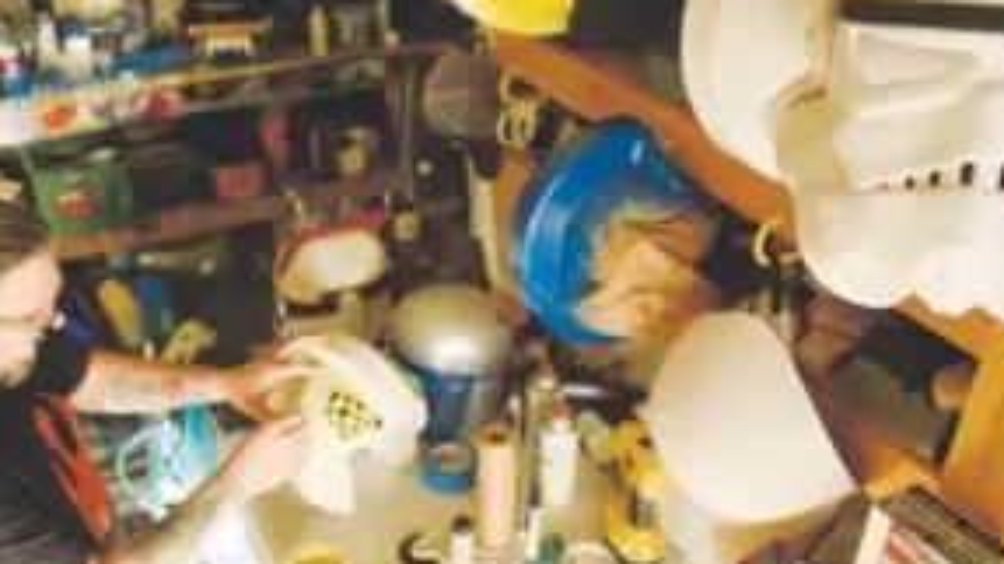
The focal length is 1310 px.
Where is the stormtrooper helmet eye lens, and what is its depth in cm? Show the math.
Location: (904, 61)
Opposite edges: (855, 57), (970, 64)
Size in the image = √((970 − 855)² + (64 − 57)²) = 115 px
Physical size ≈ 7.8 cm
Distance from the camera = focal length × physical size ÷ size in the image = 1310 × 7.8 ÷ 115 = 88.9 cm
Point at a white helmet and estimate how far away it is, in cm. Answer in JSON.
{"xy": [970, 75], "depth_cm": 86.5}
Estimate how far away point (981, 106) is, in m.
0.869
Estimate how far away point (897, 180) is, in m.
0.908
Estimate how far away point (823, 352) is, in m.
1.344
